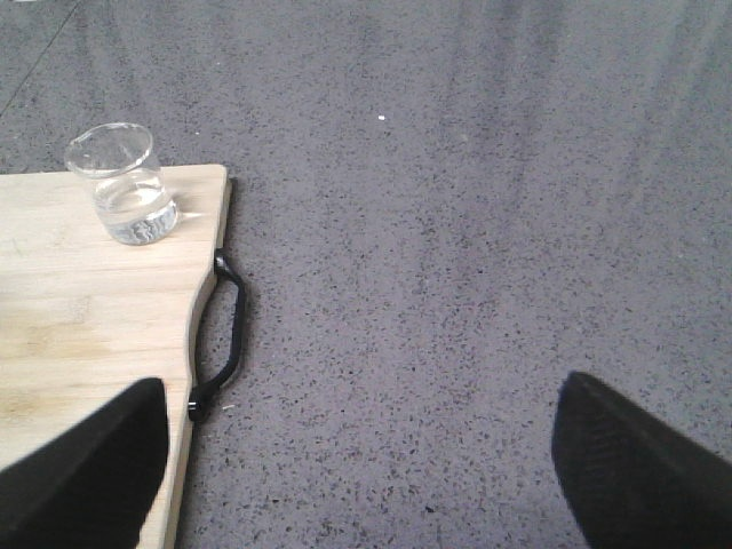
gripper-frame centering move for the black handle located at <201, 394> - 8.6 cm left, 9.4 cm down
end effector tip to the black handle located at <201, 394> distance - 19.7 cm
